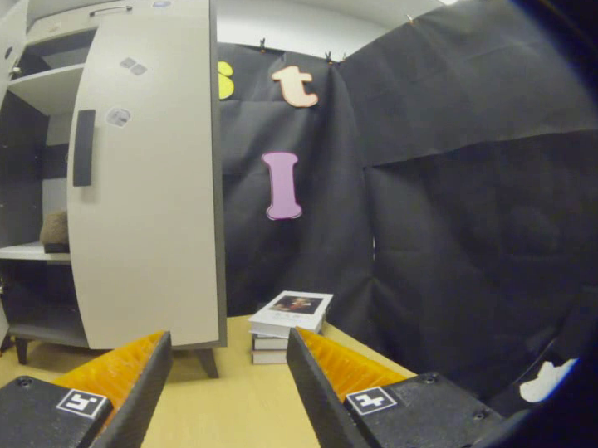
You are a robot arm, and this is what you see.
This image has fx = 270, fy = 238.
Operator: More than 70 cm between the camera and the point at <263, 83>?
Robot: Yes
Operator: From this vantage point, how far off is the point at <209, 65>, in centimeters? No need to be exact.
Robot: In this image, the depth of the point at <209, 65> is roughly 42 cm.
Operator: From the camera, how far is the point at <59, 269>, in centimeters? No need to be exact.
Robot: Looking through the camera, the point at <59, 269> is about 49 cm away.
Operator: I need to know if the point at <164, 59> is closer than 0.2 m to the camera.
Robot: No
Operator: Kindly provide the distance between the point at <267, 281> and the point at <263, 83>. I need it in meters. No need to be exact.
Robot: distance from the point at <267, 281> to the point at <263, 83> is roughly 0.99 m
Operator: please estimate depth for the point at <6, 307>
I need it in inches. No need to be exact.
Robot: Along the camera's viewing axis, the point at <6, 307> is 10 in out.
